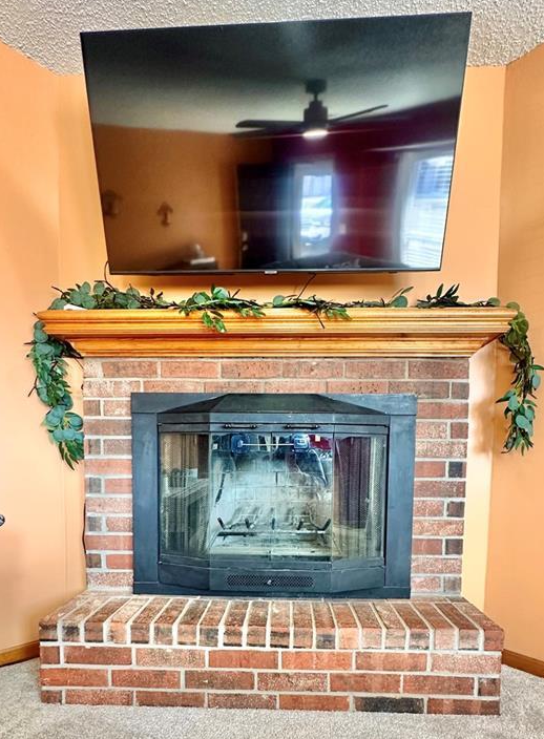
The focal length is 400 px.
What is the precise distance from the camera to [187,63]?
1281mm

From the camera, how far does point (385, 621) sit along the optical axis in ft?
3.95

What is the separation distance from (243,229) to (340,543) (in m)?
1.14

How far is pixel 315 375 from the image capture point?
55.0 inches

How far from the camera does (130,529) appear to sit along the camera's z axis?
1.43m

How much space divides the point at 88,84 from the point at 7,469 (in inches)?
53.3

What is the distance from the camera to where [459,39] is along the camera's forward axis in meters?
1.21

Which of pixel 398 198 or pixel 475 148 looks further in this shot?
pixel 475 148

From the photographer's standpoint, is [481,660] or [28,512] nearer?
[481,660]

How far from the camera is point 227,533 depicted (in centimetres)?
144

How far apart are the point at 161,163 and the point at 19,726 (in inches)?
69.5

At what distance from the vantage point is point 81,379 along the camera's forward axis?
5.21 ft

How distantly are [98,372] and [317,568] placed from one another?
3.40ft

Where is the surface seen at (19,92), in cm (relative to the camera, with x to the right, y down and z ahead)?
(-94, -103, 151)

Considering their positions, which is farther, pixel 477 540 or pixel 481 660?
pixel 477 540

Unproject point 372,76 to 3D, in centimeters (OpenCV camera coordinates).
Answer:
(31, -91, 125)

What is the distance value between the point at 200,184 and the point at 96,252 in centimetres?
54

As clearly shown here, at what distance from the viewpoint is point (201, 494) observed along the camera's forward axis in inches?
55.6

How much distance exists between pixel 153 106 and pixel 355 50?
0.65 m

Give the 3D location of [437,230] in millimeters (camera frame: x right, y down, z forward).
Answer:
(543, -455, 1306)

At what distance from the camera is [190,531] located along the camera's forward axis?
1411 millimetres
